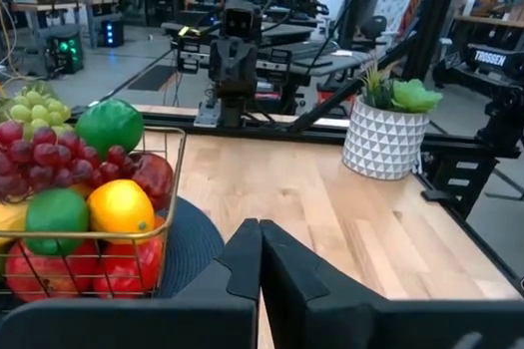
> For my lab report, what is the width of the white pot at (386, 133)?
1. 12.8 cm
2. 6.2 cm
1.
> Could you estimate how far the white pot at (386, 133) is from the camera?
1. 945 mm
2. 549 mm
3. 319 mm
2.
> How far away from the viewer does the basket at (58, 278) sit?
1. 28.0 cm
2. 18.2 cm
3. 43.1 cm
1.
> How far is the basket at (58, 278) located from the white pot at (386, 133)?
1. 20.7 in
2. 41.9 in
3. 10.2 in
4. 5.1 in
1.
